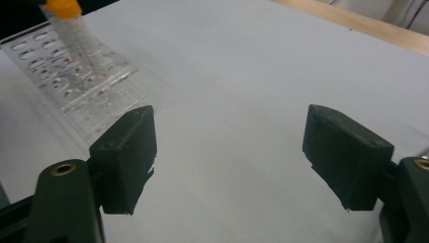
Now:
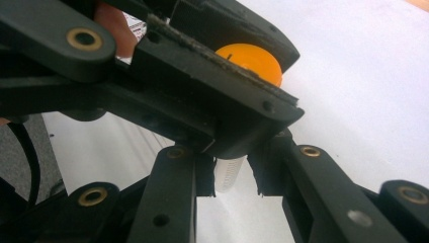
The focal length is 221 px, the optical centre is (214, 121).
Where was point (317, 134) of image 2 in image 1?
[211, 109]
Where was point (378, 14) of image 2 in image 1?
[261, 16]
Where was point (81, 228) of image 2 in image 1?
out of view
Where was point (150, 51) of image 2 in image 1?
moved
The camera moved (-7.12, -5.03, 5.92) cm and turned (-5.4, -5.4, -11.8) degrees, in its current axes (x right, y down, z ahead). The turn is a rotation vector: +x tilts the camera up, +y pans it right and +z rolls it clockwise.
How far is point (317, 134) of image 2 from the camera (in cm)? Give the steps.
Same point in image 1: (211, 109)
Lens distortion: small
Without the rotation = (211, 109) rotated by (5.4, 5.4, 11.8) degrees = (237, 90)
Shift in x = 237 − 317 = -80 px
Pixels from centre = 237 − 214 = 23 px
Depth = (focal length × move right − pixels from centre × move ahead) ÷ shift = (221 × (-7.12) − 23 × 5.92) ÷ (-80) = (-1573.52 − 136.16) ÷ (-80) = -1709.68 ÷ (-80) = 21.4 cm
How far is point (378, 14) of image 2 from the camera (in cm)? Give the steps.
Same point in image 1: (261, 16)
Lens distortion: small
Without the rotation = (261, 16) rotated by (5.4, 5.4, 11.8) degrees = (311, 1)
Shift in x = 311 − 378 = -67 px
Pixels from centre = 311 − 214 = 97 px
Depth = (focal length × move right − pixels from centre × move ahead) ÷ shift = (221 × (-7.12) − 97 × 5.92) ÷ (-67) = (-1573.52 − 574.24) ÷ (-67) = -2147.76 ÷ (-67) = 32.1 cm
